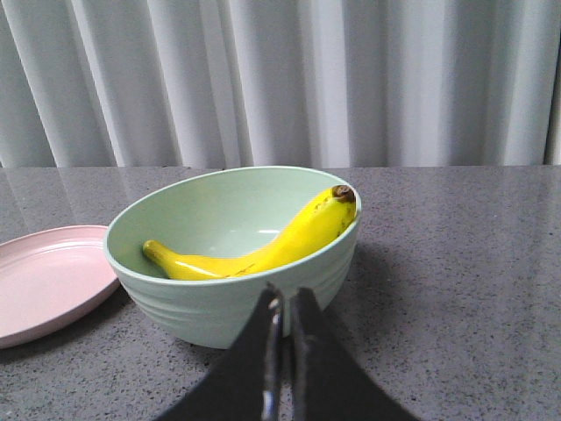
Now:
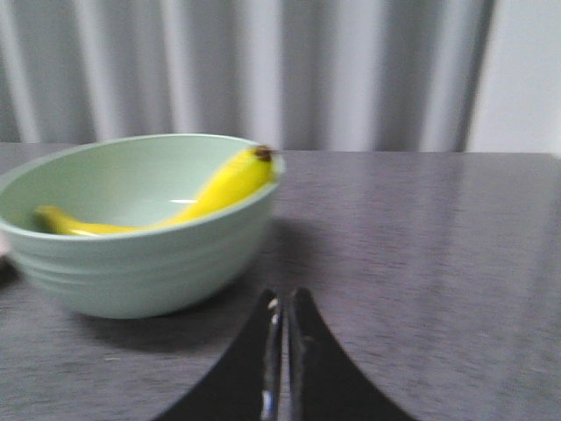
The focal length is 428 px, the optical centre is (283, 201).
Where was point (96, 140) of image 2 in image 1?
[178, 162]
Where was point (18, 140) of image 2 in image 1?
[109, 164]
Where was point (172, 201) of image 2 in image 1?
[258, 231]
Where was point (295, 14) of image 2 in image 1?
[366, 34]
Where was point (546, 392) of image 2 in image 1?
out of view
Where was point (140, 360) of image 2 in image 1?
hidden
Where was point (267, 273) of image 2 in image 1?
[350, 302]
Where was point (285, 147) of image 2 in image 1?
[357, 164]
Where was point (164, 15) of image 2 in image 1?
[239, 44]
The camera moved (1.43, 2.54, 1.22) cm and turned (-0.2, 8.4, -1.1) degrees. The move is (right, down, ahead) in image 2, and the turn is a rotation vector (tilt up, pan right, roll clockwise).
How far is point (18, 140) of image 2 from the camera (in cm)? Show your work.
Same point in image 1: (109, 164)
Lens distortion: small
With the camera's turn undone = (109, 164) rotated by (0.2, -8.4, 1.1) degrees = (31, 155)
Shift in y = 155 - 140 = 15 px
Pixels from centre = 155 - 201 = -46 px
Depth = (focal length · move down - pixels from centre · move ahead) / shift = (428 · 2.54 - (-46) · 1.22) / 15 = (1087.12 - (-56.12)) / 15 = 1143.24 / 15 = 76.2 cm
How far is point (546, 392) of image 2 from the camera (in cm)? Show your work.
Same point in image 1: out of view, so can't triangulate
Depth ≈ 24.3 cm
